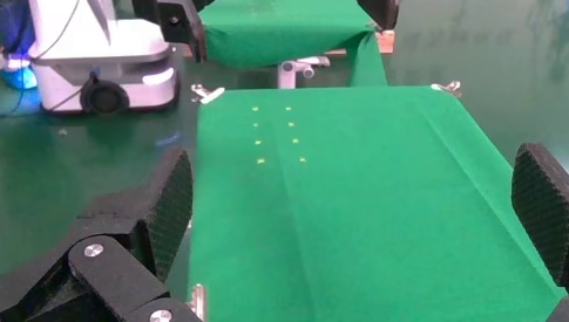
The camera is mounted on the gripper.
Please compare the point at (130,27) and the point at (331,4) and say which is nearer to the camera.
point at (331,4)
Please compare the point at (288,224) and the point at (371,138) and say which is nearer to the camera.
point at (288,224)
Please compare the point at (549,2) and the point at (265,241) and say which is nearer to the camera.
point at (265,241)
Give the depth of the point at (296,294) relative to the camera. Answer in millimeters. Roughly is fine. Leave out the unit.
674
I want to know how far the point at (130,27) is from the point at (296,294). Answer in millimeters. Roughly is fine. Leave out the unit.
1621
